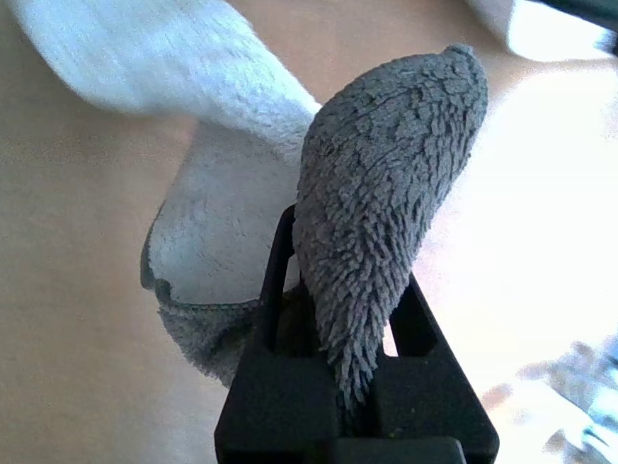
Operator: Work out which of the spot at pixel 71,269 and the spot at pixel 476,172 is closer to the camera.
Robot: spot at pixel 71,269
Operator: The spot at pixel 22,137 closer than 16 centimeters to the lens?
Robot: no
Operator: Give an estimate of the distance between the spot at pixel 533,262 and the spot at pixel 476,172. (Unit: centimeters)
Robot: 24.8
